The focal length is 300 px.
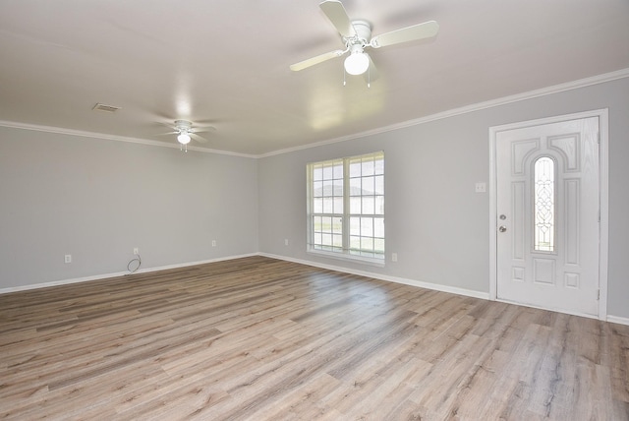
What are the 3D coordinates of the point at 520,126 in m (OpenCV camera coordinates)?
(2.38, -0.97, 3.42)

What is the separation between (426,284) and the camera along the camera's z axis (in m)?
4.26

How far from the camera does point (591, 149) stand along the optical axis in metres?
3.01

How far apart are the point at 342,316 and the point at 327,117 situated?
2.63 meters

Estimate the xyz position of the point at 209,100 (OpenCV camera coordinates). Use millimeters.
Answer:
(-1218, -1275, 3439)

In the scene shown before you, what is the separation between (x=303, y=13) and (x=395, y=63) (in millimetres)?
1040

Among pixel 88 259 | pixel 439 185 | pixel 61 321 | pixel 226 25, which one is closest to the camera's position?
pixel 226 25

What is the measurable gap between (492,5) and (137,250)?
5929 millimetres

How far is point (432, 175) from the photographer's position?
4199 mm

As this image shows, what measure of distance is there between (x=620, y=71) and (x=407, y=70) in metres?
2.06

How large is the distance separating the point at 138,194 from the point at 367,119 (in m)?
4.23

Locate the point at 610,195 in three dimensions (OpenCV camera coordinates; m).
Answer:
(2.92, -0.15, 2.92)

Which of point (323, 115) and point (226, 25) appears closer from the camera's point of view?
point (226, 25)

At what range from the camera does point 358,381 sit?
2035 millimetres

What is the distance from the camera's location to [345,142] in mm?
5371

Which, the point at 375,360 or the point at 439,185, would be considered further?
the point at 439,185

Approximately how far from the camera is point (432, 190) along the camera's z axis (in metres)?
4.20

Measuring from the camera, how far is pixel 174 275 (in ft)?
16.9

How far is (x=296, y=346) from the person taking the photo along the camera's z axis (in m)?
2.54

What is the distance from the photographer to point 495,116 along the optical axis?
362cm

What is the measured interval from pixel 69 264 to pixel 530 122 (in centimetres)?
676

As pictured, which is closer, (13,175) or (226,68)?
(226,68)

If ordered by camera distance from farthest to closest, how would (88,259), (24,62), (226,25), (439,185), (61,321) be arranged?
(88,259), (439,185), (61,321), (24,62), (226,25)
